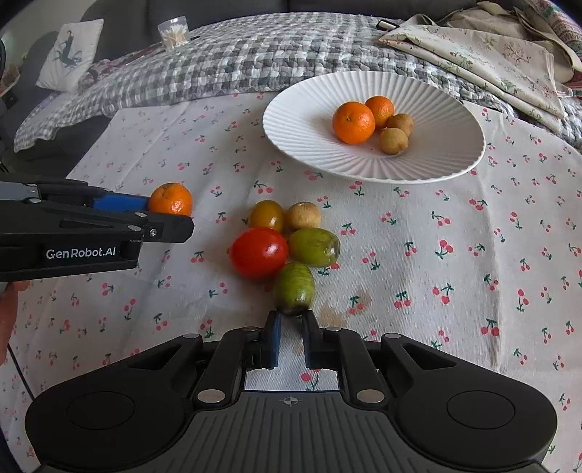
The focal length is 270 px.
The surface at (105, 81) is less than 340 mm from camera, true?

no

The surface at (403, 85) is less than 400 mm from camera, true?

yes

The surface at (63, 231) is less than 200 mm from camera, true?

yes

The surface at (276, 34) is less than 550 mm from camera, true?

yes

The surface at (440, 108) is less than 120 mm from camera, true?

no

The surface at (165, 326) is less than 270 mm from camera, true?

yes

